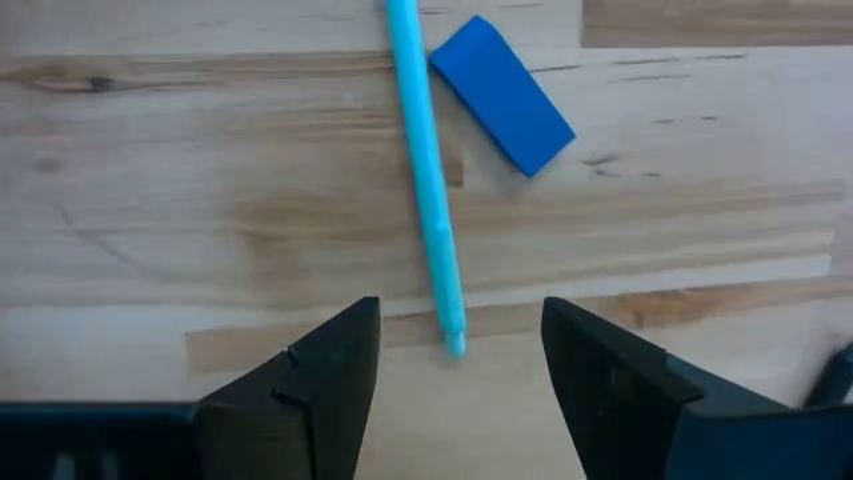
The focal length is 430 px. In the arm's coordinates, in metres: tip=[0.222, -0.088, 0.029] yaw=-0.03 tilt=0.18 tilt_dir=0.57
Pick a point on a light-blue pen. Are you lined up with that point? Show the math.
Light-blue pen: pixel (427, 180)
Spot straight below the gripper: (441, 271)
Gap right in the picture ≈ -0.004 m
Gap up in the picture ≈ 0.031 m
Picture right, in the arm's axes = (cos(yaw), sin(yaw)) = (cos(-0.03), sin(-0.03)) = (1.000, -0.030)
Picture up, in the arm's axes = (-sin(yaw), cos(yaw)) = (0.030, 1.000)
Move = gap right × picture right + gap up × picture up = -0.004 × (1.000, -0.030) + 0.031 × (0.030, 1.000) = (-0.003, 0.031) m
Target = tip + move = (0.222, -0.088) + (-0.003, 0.031) = (0.219, -0.057) m
Distance to move = √((-0.003)² + 0.031²) = 0.031 m
Lined up (within 0.02 m)? 0.031 ≥ 0.02, so no
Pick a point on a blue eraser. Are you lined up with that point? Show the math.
Blue eraser: pixel (503, 95)
Spot straight below the gripper: (441, 271)
Gap right in the picture ≈ 0.020 m
Gap up in the picture ≈ 0.058 m
Picture right, in the arm's axes = (cos(yaw), sin(yaw)) = (cos(-0.03), sin(-0.03)) = (1.000, -0.030)
Picture up, in the arm's axes = (-sin(yaw), cos(yaw)) = (0.030, 1.000)
Move = gap right × picture right + gap up × picture up = 0.020 × (1.000, -0.030) + 0.058 × (0.030, 1.000) = (0.022, 0.057) m
Target = tip + move = (0.222, -0.088) + (0.022, 0.057) = (0.244, -0.031) m
Distance to move = √(0.022² + 0.057²) = 0.061 m
Lined up (within 0.02 m)? 0.061 ≥ 0.02, so no
